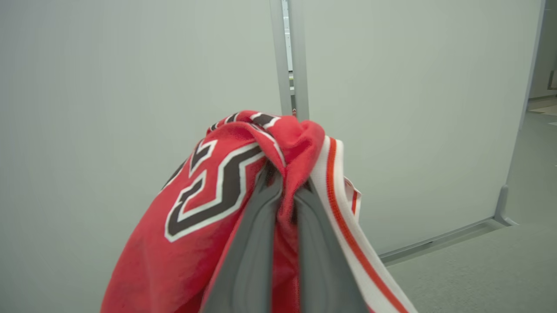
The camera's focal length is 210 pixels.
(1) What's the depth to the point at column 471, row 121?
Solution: 74.7 cm
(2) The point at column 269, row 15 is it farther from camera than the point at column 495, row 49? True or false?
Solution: false
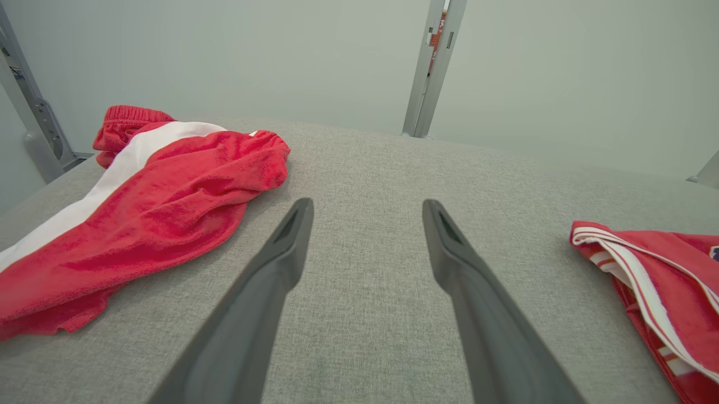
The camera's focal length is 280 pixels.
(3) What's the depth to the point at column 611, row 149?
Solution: 77.3 cm
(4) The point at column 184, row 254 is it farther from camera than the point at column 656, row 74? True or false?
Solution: false
